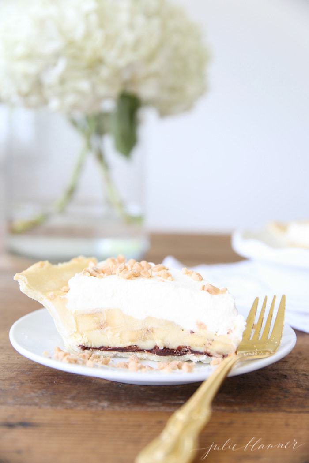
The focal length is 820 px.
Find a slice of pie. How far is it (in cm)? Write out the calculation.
Pixel: (136, 309)
Edge pixels: (19, 284), (242, 330)
Size in the image = √((242 − 19)² + (330 − 284)²) = 228 px
Actual size ≈ 14.3 cm
Distance = focal length × actual size / size in the image = 820 × 14.3 / 228 = 51.4 cm
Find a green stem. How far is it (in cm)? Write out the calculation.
Pixel: (59, 201)
Edge pixels: (22, 232), (89, 141)
Size in the image = √((89 − 22)² + (232 − 141)²) = 113 px
Actual size ≈ 11.5 cm
Distance = focal length × actual size / size in the image = 820 × 11.5 / 113 = 83.5 cm
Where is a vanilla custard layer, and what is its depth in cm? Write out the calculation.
Pixel: (144, 334)
Edge pixels: (76, 325), (235, 346)
Size in the image = √((235 − 76)² + (346 − 325)²) = 160 px
Actual size ≈ 10.1 cm
Distance = focal length × actual size / size in the image = 820 × 10.1 / 160 = 51.8 cm
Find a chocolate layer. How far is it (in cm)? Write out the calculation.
Pixel: (151, 351)
Edge pixels: (78, 346), (209, 352)
Size in the image = √((209 − 78)² + (352 − 346)²) = 131 px
Actual size ≈ 8.2 cm
Distance = focal length × actual size / size in the image = 820 × 8.2 / 131 = 51.3 cm
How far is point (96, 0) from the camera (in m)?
0.725
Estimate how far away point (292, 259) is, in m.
0.631
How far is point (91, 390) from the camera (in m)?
0.473
